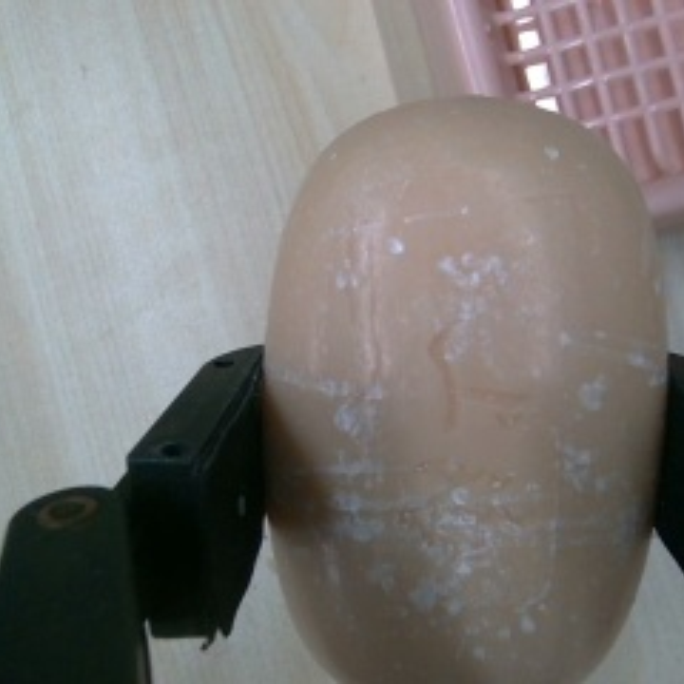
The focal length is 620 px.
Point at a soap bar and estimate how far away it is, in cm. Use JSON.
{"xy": [465, 351], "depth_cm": 7.0}
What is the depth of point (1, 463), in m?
0.163
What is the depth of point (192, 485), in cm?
6.5
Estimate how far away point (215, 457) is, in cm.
6.9
